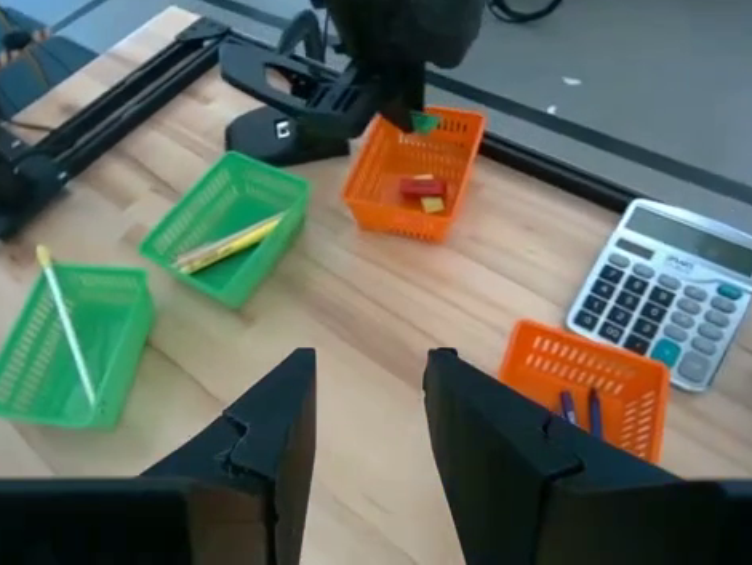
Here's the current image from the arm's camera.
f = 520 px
What's the camera depth reading for the green eraser located at (x=424, y=122)?
(A) 0.224 m (B) 0.103 m (C) 0.489 m (D) 1.066 m
C
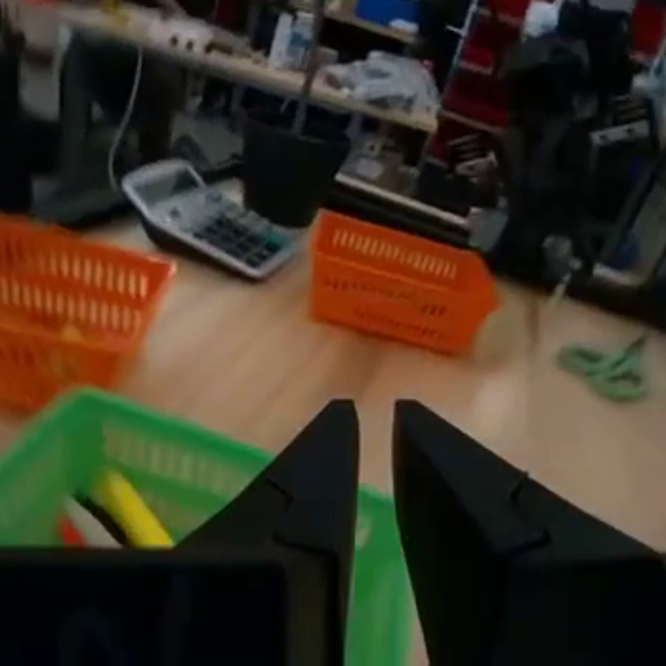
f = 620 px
What's the camera depth reading for the orange bin located at (x=29, y=334)?
(A) 0.284 m (B) 0.516 m
A
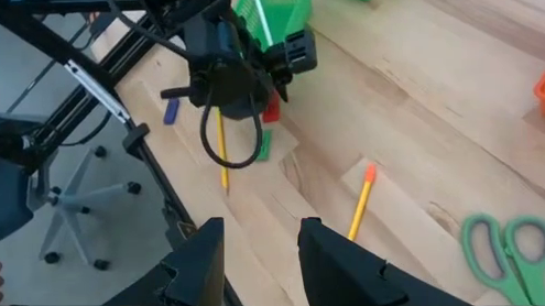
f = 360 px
What's the camera depth reading for the green-handled scissors?
(A) 0.495 m (B) 0.330 m (C) 0.743 m (D) 0.220 m
B
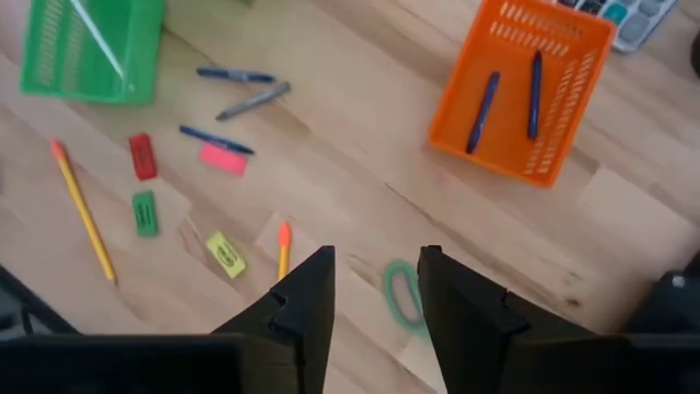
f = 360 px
What's the camera depth reading for the calculator?
(A) 0.331 m (B) 0.608 m (C) 0.181 m (D) 1.114 m
A
